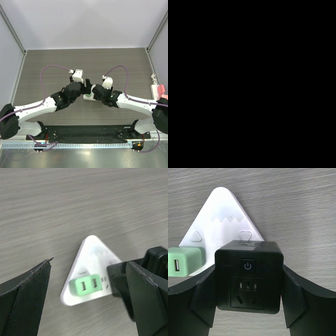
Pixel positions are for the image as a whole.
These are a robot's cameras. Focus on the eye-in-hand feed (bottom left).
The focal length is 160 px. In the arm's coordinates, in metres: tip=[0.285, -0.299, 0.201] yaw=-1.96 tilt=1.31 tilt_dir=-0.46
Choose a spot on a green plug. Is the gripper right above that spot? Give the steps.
Green plug: pixel (85, 286)
Spot straight below the gripper: (70, 287)
Offset right in the picture: about 0.022 m
Offset up in the picture: about 0.000 m
Picture right, in the arm's axes = (cos(yaw), sin(yaw)) = (cos(-1.96), sin(-1.96)) = (-0.379, -0.925)
Picture up, in the arm's axes = (-sin(yaw), cos(yaw)) = (0.925, -0.379)
Move = offset right * picture right + offset up * picture up = 0.022 * (-0.379, -0.925) + 0.000 * (0.925, -0.379) = (-0.008, -0.020) m
New position = tip + move = (0.285, -0.299) + (-0.008, -0.020) = (0.277, -0.319) m
Distance to move = sqrt((-0.008)^2 + (-0.020)^2) = 0.022 m
Lined up (within 0.02 m)? 0.022 >= 0.02, so no
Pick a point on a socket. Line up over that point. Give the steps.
Socket: pixel (90, 251)
Spot straight below the gripper: (70, 287)
Offset right in the picture: about 0.035 m
Offset up in the picture: about 0.068 m
Picture right, in the arm's axes = (cos(yaw), sin(yaw)) = (cos(-1.96), sin(-1.96)) = (-0.379, -0.925)
Picture up, in the arm's axes = (-sin(yaw), cos(yaw)) = (0.925, -0.379)
Move = offset right * picture right + offset up * picture up = 0.035 * (-0.379, -0.925) + 0.068 * (0.925, -0.379) = (0.050, -0.058) m
New position = tip + move = (0.285, -0.299) + (0.050, -0.058) = (0.335, -0.357) m
Distance to move = sqrt(0.050^2 + (-0.058)^2) = 0.077 m
Lined up before moving (within 0.02 m)? 0.077 >= 0.02, so no
